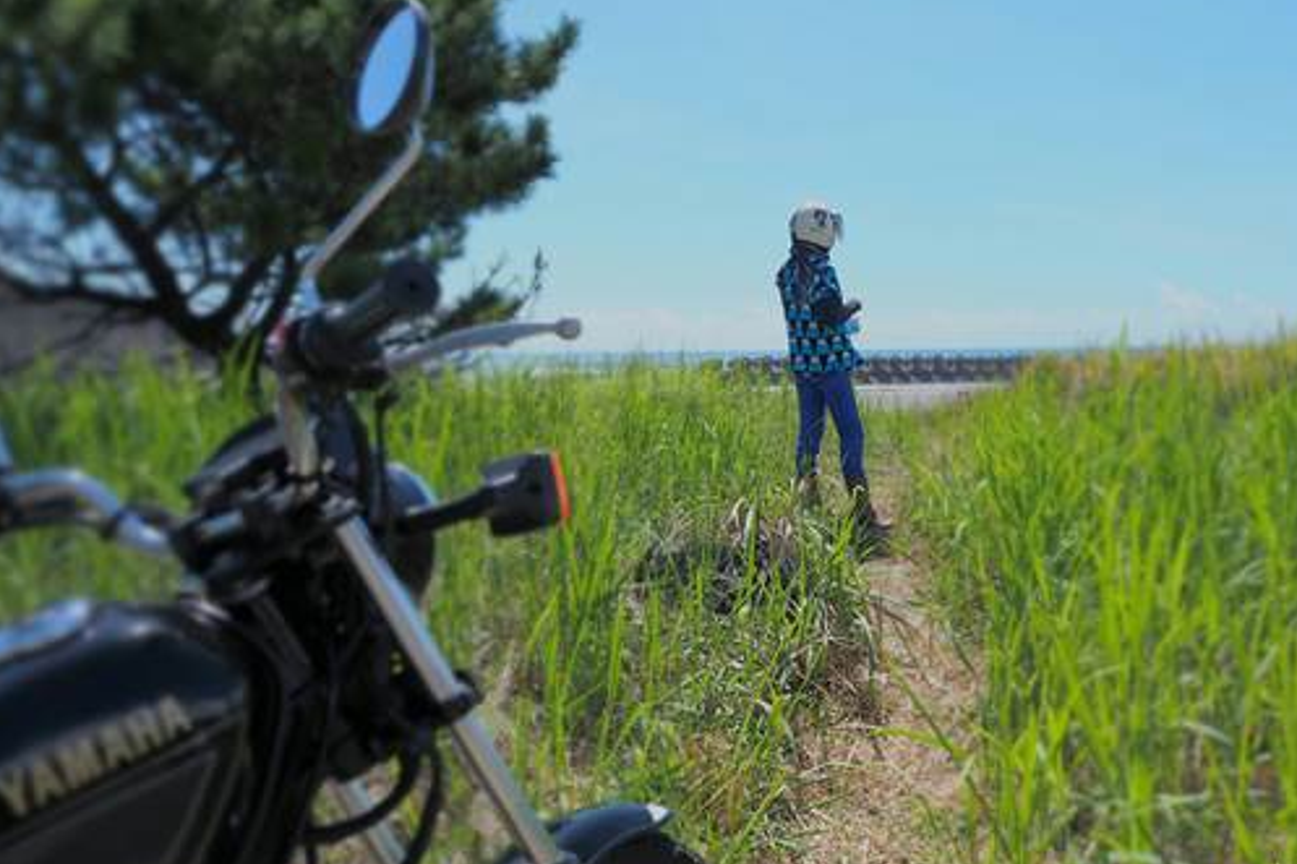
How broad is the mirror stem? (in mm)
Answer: My estimate is 10 millimeters.
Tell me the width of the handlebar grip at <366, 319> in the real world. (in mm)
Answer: That'd be about 38 millimeters.
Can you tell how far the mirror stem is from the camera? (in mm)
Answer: 870 millimeters or so.
